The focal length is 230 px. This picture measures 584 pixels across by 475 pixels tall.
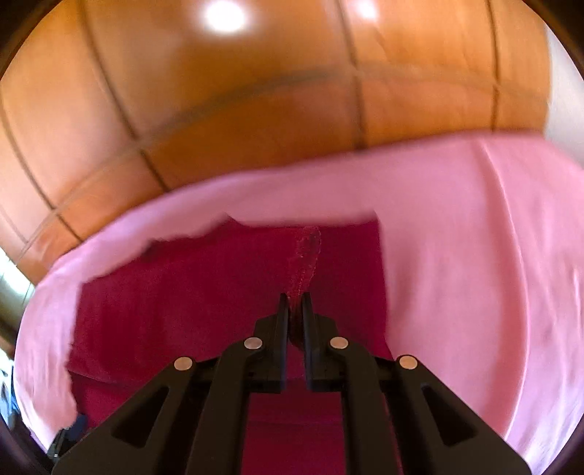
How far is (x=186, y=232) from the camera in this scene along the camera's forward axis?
12.21 inches

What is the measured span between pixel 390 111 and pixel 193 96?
1.152ft

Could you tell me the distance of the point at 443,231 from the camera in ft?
0.684

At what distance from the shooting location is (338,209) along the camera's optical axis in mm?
265

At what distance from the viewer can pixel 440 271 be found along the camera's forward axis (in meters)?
0.182

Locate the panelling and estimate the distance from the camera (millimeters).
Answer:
(256, 91), 298 millimeters

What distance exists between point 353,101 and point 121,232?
51.5cm

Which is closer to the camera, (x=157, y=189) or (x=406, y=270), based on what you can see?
(x=406, y=270)

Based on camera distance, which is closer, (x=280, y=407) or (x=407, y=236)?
(x=280, y=407)

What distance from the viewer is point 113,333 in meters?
0.185

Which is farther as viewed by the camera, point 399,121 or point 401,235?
point 399,121

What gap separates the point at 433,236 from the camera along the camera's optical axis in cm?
20.9

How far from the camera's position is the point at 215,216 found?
31.5 cm

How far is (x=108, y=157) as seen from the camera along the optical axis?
1.024 ft

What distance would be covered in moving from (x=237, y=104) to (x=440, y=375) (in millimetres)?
432

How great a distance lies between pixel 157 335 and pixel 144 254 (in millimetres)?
126

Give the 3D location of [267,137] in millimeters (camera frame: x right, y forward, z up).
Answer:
(-42, 363, 192)

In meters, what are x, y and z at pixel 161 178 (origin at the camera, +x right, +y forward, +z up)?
(-0.258, 0.380, 0.134)
